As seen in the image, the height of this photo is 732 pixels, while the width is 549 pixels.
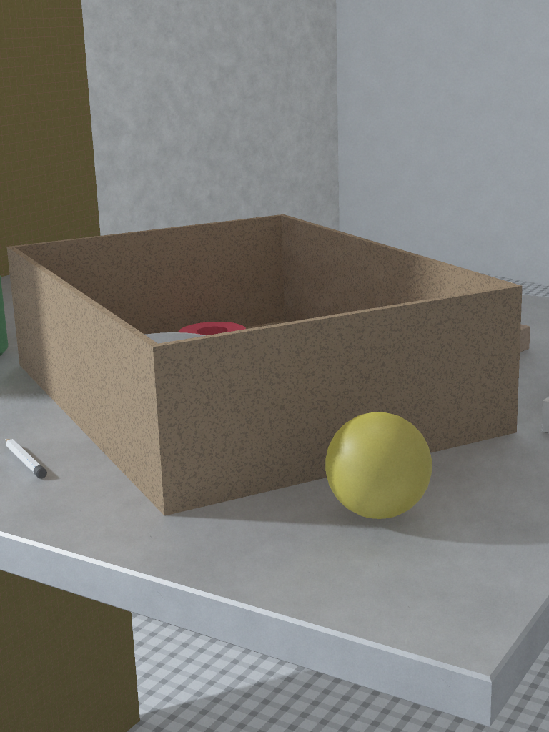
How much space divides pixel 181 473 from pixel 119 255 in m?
0.412

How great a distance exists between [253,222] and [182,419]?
1.529 ft

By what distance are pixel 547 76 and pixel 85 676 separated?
3.630 meters

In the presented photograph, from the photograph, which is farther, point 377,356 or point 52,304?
point 52,304

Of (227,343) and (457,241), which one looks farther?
(457,241)

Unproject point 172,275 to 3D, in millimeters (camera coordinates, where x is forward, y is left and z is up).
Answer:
(1121, 106, 94)

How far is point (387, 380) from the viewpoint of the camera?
2.594 ft

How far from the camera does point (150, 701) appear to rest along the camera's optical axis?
1.940 m

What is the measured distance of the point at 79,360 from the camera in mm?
868

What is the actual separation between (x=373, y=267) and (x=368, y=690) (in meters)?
1.165

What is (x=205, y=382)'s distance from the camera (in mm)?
723

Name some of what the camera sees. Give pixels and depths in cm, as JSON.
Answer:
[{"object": "pencil", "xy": [26, 459], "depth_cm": 82.2}]

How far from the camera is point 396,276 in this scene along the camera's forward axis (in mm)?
973

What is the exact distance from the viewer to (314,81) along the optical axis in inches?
213.30

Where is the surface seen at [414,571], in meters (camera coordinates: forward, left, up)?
(0.651, -0.085, -0.124)

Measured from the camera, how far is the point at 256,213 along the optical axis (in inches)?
210.48

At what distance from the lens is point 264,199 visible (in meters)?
5.364

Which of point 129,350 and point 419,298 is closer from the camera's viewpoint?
point 129,350
